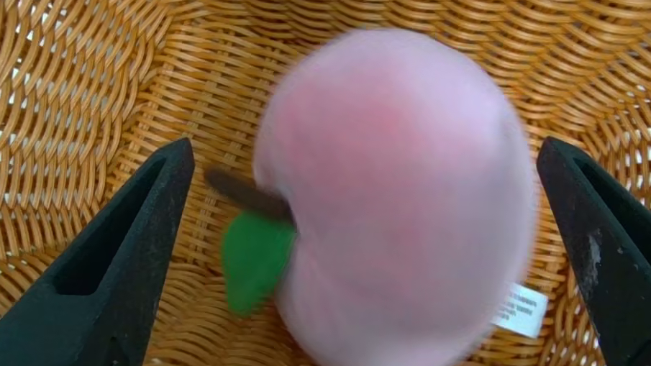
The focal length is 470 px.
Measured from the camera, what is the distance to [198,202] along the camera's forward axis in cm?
23.4

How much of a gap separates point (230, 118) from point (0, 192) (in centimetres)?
10.5

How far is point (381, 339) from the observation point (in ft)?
0.524

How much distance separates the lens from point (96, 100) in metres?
0.220

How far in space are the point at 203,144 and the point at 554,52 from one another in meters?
0.170

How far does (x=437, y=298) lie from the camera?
154mm

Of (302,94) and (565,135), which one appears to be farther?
(565,135)

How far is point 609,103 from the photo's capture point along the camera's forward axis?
0.695 feet

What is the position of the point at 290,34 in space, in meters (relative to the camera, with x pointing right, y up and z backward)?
(-0.018, 0.076, -0.237)

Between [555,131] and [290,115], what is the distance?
0.147 metres

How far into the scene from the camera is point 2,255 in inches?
7.10

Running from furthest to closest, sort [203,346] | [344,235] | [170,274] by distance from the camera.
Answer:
[170,274], [203,346], [344,235]

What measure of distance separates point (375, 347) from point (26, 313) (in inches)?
4.58

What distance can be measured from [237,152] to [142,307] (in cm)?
15.3

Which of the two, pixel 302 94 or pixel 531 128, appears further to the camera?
pixel 531 128

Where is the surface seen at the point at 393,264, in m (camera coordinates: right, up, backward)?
(0.022, -0.027, -0.154)

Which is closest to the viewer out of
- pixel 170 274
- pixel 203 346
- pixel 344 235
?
pixel 344 235

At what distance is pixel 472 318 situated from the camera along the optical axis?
0.158 meters

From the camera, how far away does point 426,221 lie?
0.498 ft

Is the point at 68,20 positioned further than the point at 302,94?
Yes

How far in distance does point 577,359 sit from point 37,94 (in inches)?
10.00

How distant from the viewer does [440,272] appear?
6.01 inches

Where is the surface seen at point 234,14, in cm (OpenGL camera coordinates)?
(-4.7, 8.6, -23.6)
